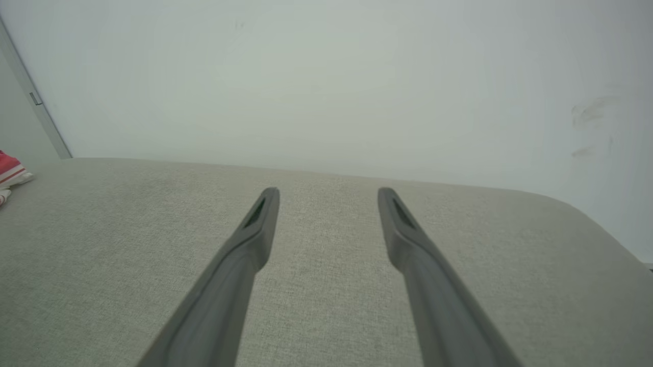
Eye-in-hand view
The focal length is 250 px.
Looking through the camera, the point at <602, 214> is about 57 centimetres away.
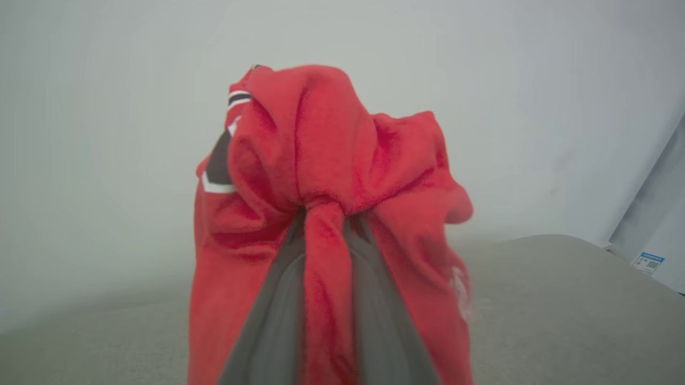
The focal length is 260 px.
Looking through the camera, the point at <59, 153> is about 37 centimetres away.
